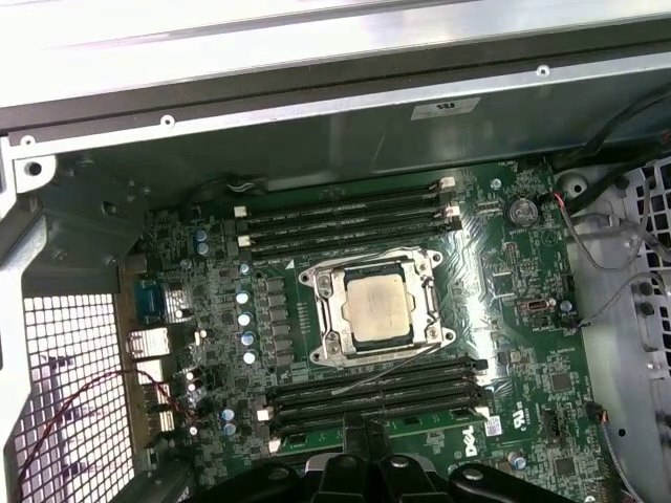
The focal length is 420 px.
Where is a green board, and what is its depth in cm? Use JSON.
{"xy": [499, 266], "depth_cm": 29.7}
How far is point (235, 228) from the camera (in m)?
0.287
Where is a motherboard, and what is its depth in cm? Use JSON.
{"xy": [301, 292], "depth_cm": 29.1}
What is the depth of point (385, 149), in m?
0.236
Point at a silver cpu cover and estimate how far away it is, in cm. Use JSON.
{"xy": [375, 303], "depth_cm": 28.6}
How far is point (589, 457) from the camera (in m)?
0.289
